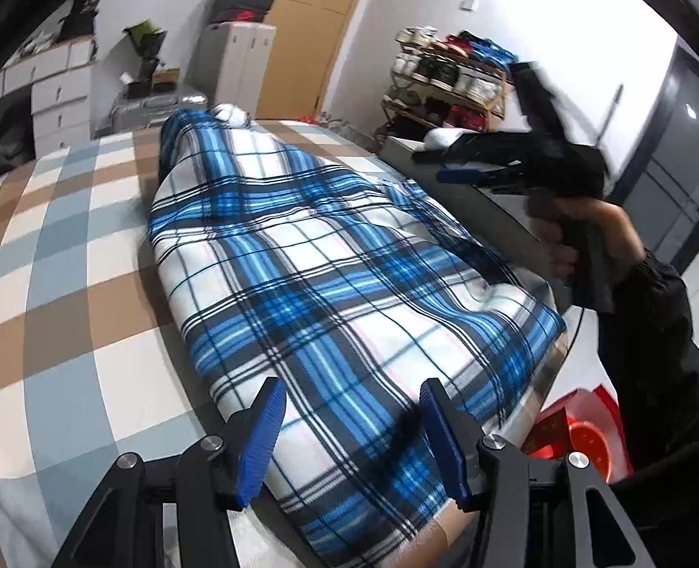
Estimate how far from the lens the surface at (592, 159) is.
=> 144 millimetres.
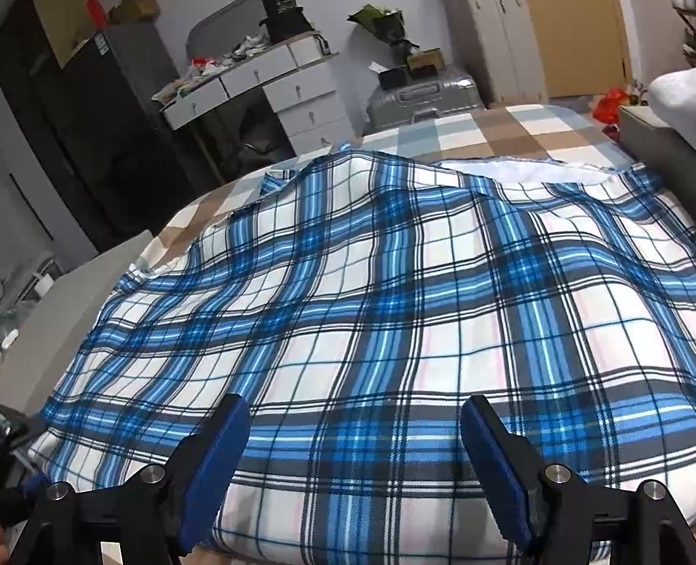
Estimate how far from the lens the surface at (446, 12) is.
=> 1416 millimetres.
